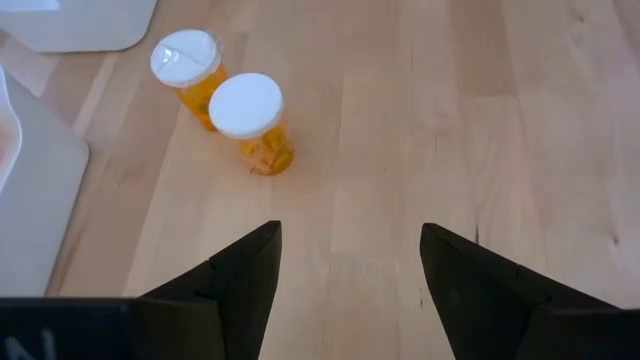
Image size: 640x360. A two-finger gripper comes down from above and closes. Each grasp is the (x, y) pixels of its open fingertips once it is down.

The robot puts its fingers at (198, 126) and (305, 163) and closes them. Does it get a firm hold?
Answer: Yes

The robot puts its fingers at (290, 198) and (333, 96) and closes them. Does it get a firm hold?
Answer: No

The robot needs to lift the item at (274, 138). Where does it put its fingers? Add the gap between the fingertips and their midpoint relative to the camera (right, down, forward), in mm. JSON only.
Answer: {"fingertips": [[210, 149], [302, 110]], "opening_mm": 68, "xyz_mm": [-45, -37, 222]}

